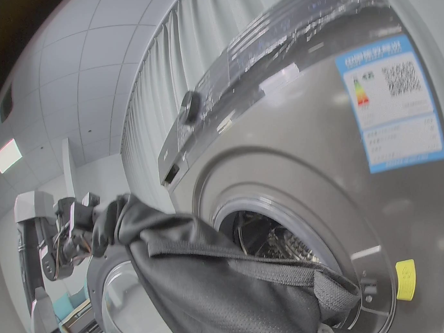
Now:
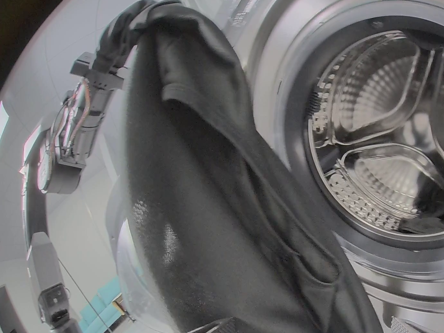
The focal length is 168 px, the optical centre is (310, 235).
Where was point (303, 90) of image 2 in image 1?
[231, 220]
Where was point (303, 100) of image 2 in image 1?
[233, 222]
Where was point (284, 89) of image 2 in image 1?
[218, 224]
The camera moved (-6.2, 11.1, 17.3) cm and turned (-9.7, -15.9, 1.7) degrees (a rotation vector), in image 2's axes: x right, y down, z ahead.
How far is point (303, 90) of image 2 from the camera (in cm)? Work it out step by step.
In image 1: (231, 220)
Lens distortion: too large to triangulate
Estimated depth ≈ 18.7 cm
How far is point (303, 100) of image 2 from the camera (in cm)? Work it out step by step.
In image 1: (233, 222)
Lens distortion: too large to triangulate
Estimated depth ≈ 20.6 cm
